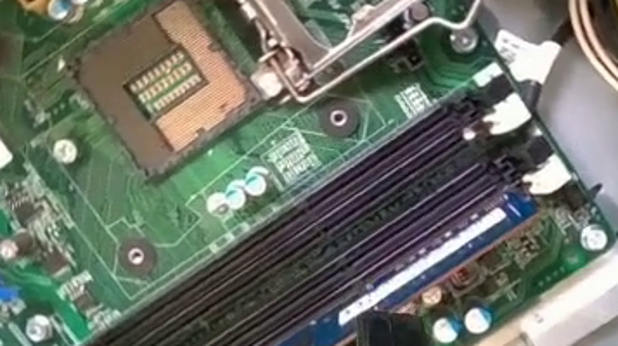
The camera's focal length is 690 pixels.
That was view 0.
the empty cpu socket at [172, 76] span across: 1.6 in
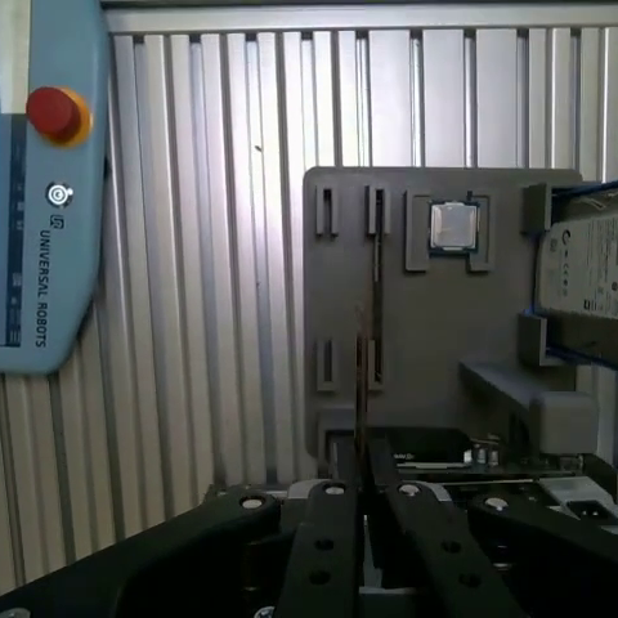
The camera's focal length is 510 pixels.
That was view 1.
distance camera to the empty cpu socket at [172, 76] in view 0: 8.0 in
